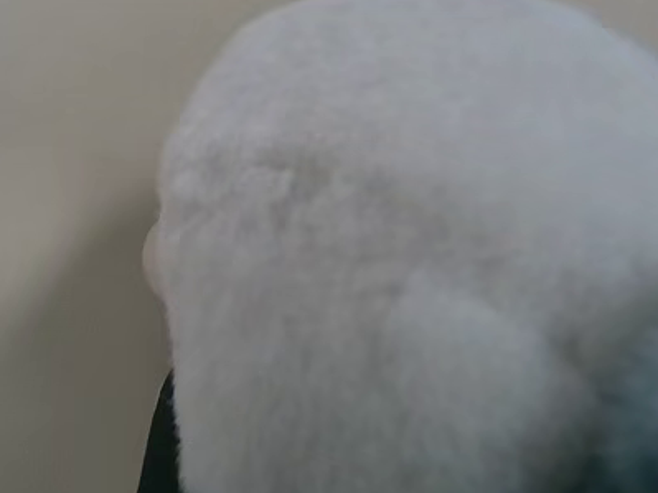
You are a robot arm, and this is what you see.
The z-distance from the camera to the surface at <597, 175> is 8.0 centimetres.
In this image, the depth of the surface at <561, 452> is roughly 7.4 centimetres.
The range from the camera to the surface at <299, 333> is 8.0 centimetres.
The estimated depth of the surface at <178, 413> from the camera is 8.6 centimetres.
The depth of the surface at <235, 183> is 8.3 centimetres.
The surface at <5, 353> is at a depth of 12.7 centimetres.
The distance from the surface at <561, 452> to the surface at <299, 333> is 3.2 centimetres.
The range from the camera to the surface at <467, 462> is 7.2 centimetres.
